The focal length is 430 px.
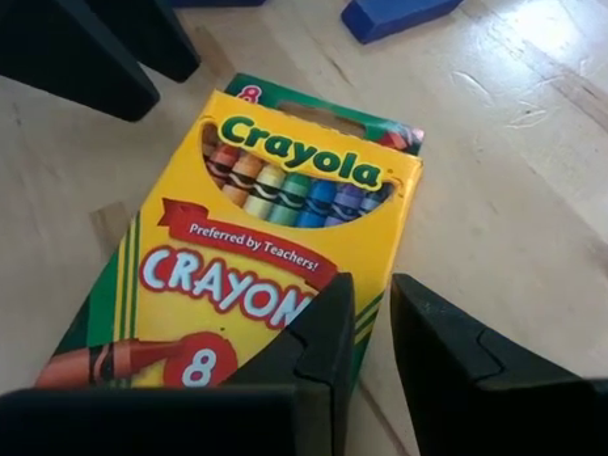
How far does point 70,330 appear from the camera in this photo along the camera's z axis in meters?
0.104

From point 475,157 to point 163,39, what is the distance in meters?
0.105

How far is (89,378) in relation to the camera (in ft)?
0.325

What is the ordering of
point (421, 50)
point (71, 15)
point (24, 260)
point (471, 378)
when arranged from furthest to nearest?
point (421, 50) > point (24, 260) > point (71, 15) > point (471, 378)

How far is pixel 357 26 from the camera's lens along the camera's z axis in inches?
6.10

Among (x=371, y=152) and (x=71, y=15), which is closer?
(x=71, y=15)

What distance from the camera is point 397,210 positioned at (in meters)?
0.115

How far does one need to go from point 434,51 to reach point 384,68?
21 mm

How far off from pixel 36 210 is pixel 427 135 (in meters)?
0.119

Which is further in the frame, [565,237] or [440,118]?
[440,118]

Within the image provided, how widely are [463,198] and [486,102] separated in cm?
4.0

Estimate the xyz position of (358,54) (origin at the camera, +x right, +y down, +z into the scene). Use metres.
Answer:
(0.020, -0.062, 0.152)

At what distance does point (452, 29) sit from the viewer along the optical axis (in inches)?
6.15

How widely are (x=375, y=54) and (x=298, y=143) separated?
0.054 meters

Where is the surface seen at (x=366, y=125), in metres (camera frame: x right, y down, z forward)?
(0.019, -0.032, 0.130)

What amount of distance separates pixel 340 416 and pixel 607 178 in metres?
0.117

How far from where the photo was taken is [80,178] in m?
0.132

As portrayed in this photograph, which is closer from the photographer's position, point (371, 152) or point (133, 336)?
point (133, 336)

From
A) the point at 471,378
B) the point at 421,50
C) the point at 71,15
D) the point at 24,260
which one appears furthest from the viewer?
the point at 421,50

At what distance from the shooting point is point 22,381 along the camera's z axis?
0.107m

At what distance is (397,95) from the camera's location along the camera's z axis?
0.143 metres

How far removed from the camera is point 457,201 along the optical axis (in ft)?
0.406

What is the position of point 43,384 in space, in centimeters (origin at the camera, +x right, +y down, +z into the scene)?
(-5.7, 3.5, 9.9)
